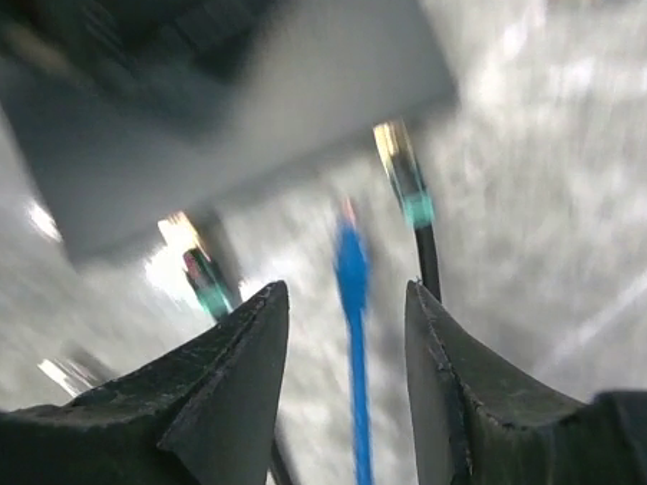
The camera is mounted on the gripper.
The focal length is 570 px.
(1) Distance from the blue plug @ 350,263 to the surface at 89,306? A rough figure will do.
Solution: 114 mm
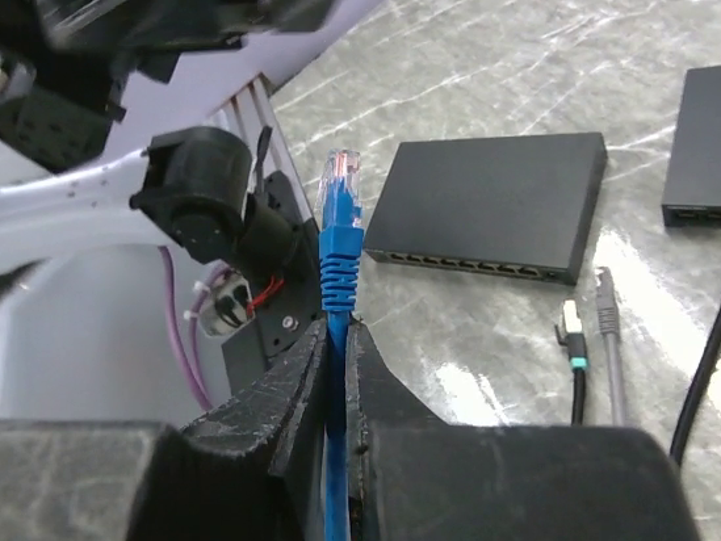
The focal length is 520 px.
(2) Distance from the plug @ 342,175 to the surface at 486,376? A rough figure will do.
Solution: 232 mm
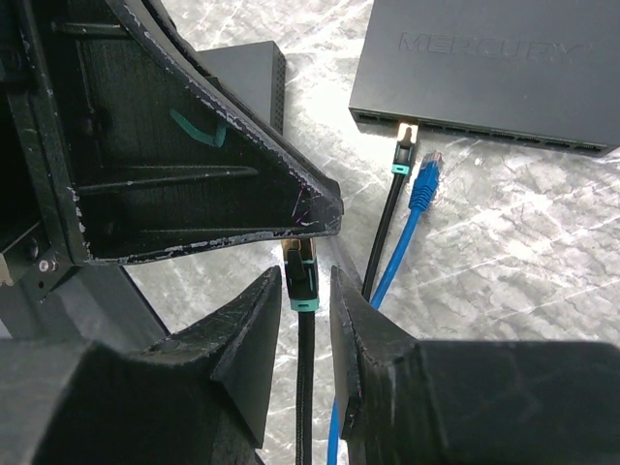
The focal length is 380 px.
(3) Distance from the teal-banded plug @ 298,280 to the blue plug @ 422,184? A rough figure will do.
Solution: 129 mm
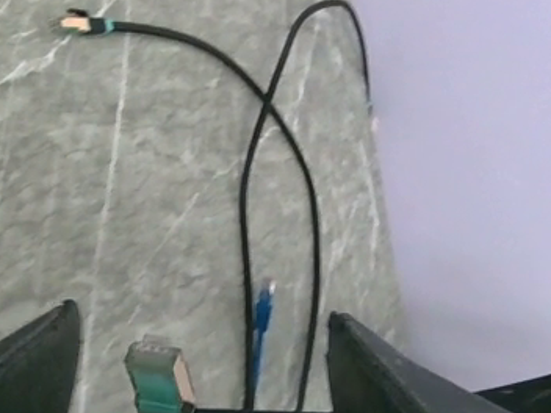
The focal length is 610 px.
(4) Distance from the surface at 100,310 to the surface at 107,360? A rough figure will do.
Solution: 32 mm
